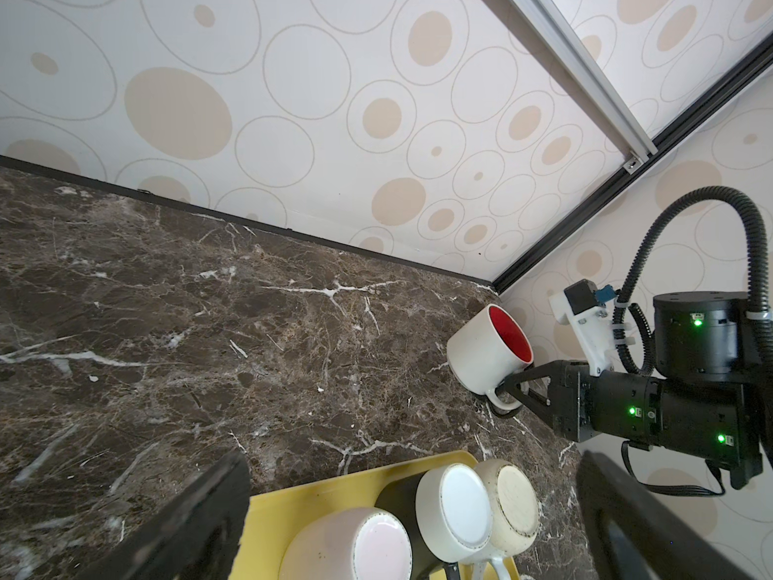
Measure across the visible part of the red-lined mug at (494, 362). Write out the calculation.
True size ≈ 10.6 cm
Opposite edges: (466, 387), (525, 336)
Size in the image = √((525 - 466)² + (387 - 336)²) = 78 px
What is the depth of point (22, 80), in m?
0.328
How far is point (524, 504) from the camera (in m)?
0.372
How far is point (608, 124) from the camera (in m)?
0.625
